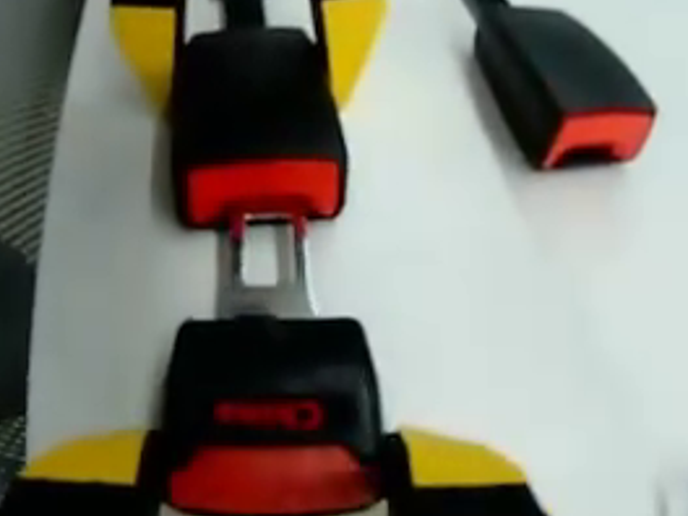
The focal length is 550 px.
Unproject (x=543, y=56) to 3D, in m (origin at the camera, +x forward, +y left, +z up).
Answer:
(0.180, -0.074, 0.069)

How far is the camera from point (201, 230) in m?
0.164

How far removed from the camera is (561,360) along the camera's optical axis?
15.4 centimetres

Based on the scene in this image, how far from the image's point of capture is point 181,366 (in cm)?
12.2

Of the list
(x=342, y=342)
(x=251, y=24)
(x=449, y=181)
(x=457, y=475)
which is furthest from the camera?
(x=251, y=24)

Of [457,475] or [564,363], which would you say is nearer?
[457,475]

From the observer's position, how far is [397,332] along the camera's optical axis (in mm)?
155

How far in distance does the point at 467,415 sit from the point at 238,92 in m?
0.114

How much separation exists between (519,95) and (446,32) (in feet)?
0.202

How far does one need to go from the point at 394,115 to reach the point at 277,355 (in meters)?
0.108

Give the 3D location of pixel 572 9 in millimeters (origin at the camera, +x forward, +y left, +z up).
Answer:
(250, -124, 123)

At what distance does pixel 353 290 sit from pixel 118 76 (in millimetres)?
127

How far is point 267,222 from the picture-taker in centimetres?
16.4

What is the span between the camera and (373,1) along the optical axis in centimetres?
15.7

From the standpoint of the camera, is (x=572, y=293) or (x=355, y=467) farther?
(x=572, y=293)

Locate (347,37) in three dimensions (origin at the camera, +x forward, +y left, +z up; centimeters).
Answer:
(16.3, -0.3, 6.8)

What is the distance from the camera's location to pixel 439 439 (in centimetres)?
11.1

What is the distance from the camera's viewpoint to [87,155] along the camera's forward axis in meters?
0.175

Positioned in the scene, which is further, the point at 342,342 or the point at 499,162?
the point at 499,162

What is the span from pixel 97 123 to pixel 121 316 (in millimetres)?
80

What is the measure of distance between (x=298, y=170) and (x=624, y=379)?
0.385ft

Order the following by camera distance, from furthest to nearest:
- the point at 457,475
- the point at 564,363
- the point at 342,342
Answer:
the point at 564,363 > the point at 342,342 > the point at 457,475

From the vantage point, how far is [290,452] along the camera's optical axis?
11.3cm
